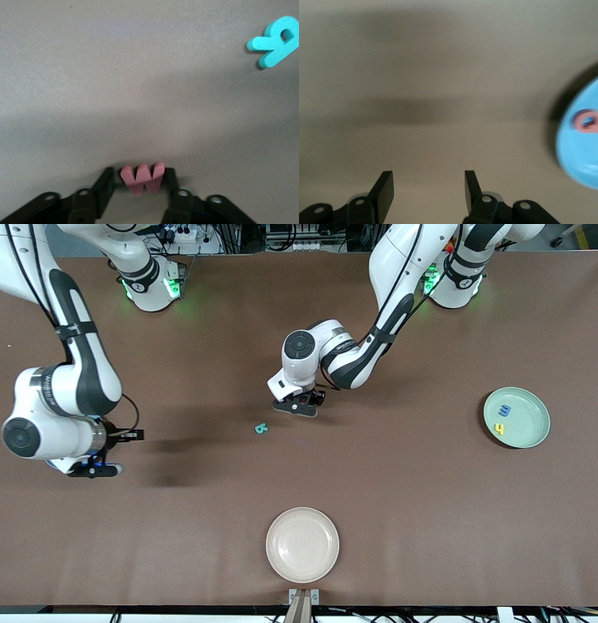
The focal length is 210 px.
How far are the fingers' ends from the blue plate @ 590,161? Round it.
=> approximately 26 cm
